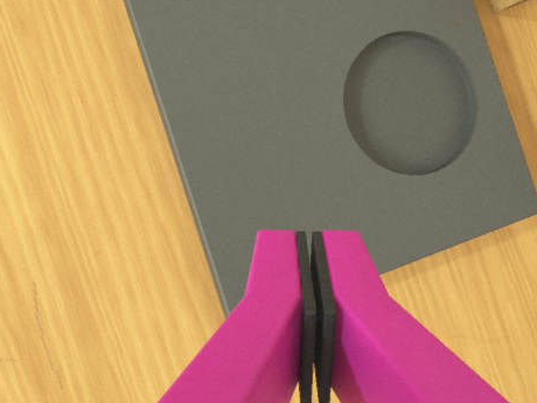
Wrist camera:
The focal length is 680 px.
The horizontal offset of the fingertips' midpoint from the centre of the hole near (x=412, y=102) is 70 millimeters.
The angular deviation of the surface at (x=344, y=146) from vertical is 90°.
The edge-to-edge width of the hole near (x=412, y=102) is 45 millimeters.
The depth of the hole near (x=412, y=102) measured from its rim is 6 millimeters.
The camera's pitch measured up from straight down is 13°.
